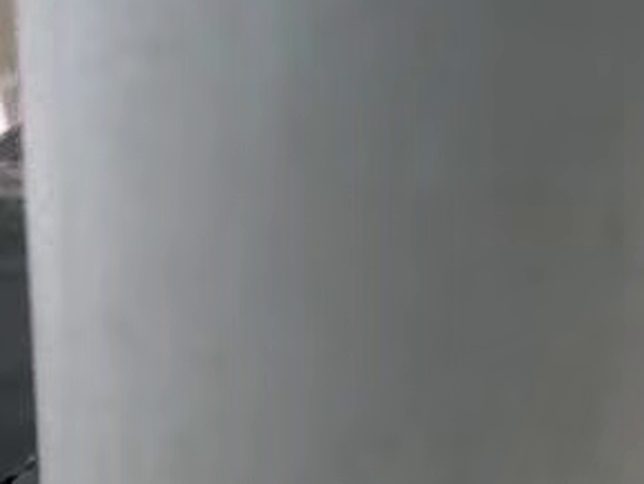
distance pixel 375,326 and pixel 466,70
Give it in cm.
1.3 centimeters
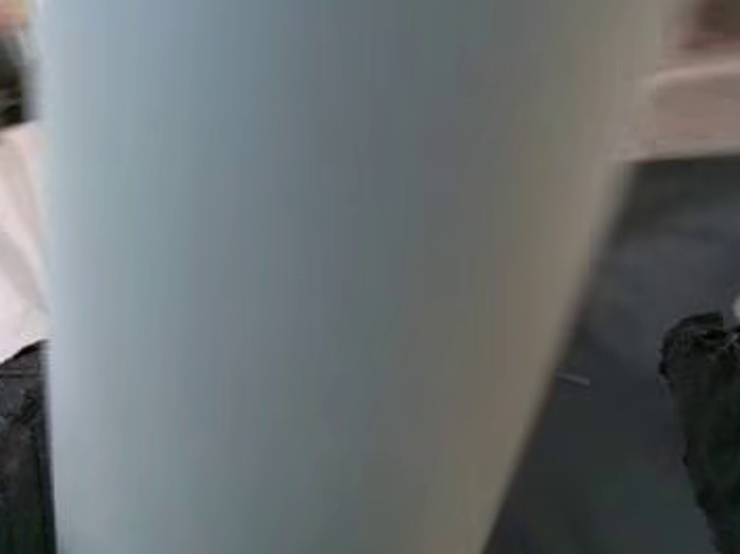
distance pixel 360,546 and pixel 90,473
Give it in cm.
2.1 centimeters
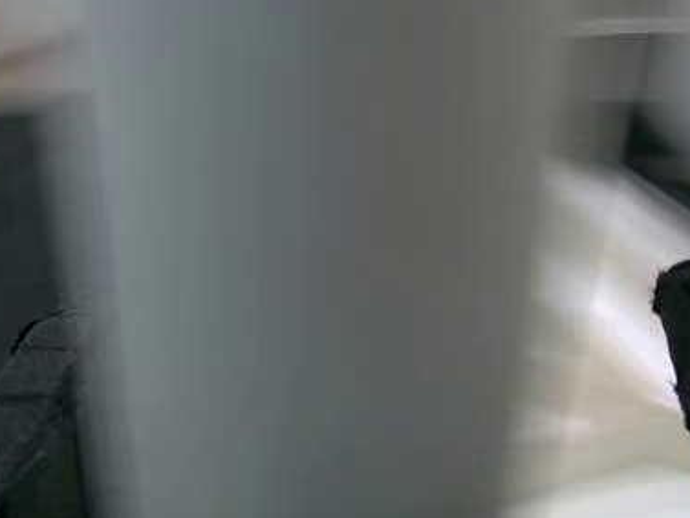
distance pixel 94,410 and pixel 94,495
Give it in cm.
0.9 centimeters
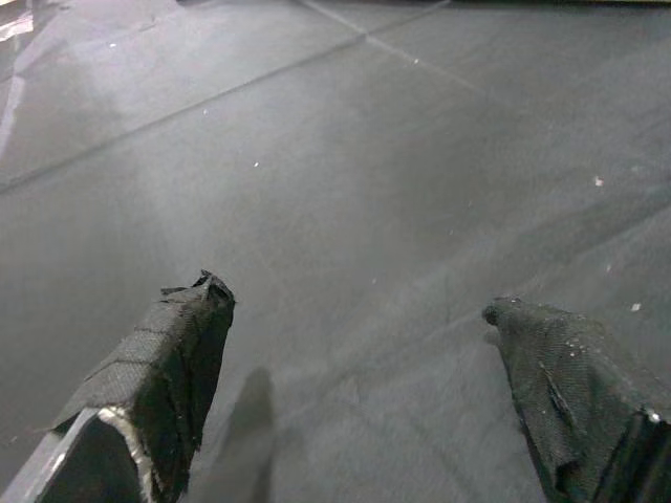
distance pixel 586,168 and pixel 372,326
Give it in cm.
10.4 centimeters
